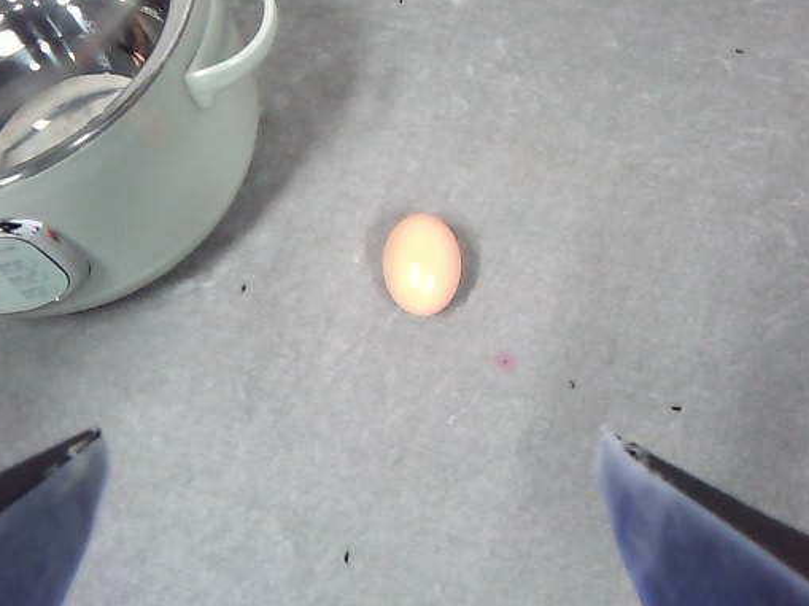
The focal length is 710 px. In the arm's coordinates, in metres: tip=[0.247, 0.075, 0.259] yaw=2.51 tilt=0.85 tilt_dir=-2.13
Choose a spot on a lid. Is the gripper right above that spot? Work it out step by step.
Lid: at (0, 46)
Going straight down, the gripper lands at: (404, 590)
Gap right in the picture: about -0.239 m
Gap up in the picture: about 0.303 m
Picture right, in the arm's axes = (cos(yaw), sin(yaw)) = (cos(2.51), sin(2.51)) = (-0.807, 0.590)
Picture up, in the arm's axes = (-sin(yaw), cos(yaw)) = (-0.590, -0.807)
Move = gap right * picture right + gap up * picture up = -0.239 * (-0.807, 0.590) + 0.303 * (-0.590, -0.807) = (0.014, -0.386) m
Target = tip + move = (0.247, 0.075) + (0.014, -0.386) = (0.261, -0.311) m
Distance to move = sqrt(0.014^2 + (-0.386)^2) = 0.386 m
Lined up (within 0.02 m)? 0.386 >= 0.02, so no
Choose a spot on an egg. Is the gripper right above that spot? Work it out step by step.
Egg: at (421, 264)
Going straight down, the gripper lands at: (404, 590)
Gap right in the picture: about 0.013 m
Gap up in the picture: about 0.155 m
Picture right, in the arm's axes = (cos(yaw), sin(yaw)) = (cos(2.51), sin(2.51)) = (-0.807, 0.590)
Picture up, in the arm's axes = (-sin(yaw), cos(yaw)) = (-0.590, -0.807)
Move = gap right * picture right + gap up * picture up = 0.013 * (-0.807, 0.590) + 0.155 * (-0.590, -0.807) = (-0.102, -0.117) m
Target = tip + move = (0.247, 0.075) + (-0.102, -0.117) = (0.145, -0.042) m
Distance to move = sqrt((-0.102)^2 + (-0.117)^2) = 0.155 m
Lined up (within 0.02 m)? 0.155 >= 0.02, so no
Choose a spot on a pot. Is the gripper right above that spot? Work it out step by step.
Pot: at (54, 89)
Going straight down, the gripper lands at: (404, 590)
Gap right in the picture: about -0.218 m
Gap up in the picture: about 0.295 m
Picture right, in the arm's axes = (cos(yaw), sin(yaw)) = (cos(2.51), sin(2.51)) = (-0.807, 0.590)
Picture up, in the arm's axes = (-sin(yaw), cos(yaw)) = (-0.590, -0.807)
Move = gap right * picture right + gap up * picture up = -0.218 * (-0.807, 0.590) + 0.295 * (-0.590, -0.807) = (0.002, -0.367) m
Target = tip + move = (0.247, 0.075) + (0.002, -0.367) = (0.249, -0.292) m
Distance to move = sqrt(0.002^2 + (-0.367)^2) = 0.367 m
Lined up (within 0.02 m)? 0.367 >= 0.02, so no
